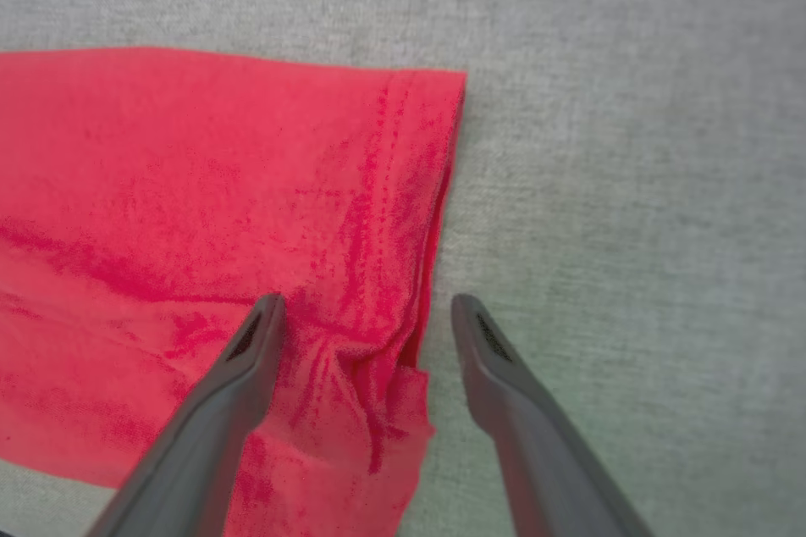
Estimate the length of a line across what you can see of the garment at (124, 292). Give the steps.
True size ≈ 14.3 cm
Endpoints: (109, 485), (143, 49)
Apparent size = √((143 - 109)² + (485 - 49)²) = 437 px
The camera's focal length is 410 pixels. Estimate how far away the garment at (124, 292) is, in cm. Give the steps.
Distance from the camera = focal length · true size / apparent size = 410 · 14.3 / 437 = 13.4 cm
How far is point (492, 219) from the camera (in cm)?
11.1
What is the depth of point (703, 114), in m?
0.101
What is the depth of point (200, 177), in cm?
12.5
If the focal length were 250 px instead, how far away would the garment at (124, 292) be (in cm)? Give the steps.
Distance from the camera = focal length · true size / apparent size = 250 · 14.3 / 437 = 8.2 cm
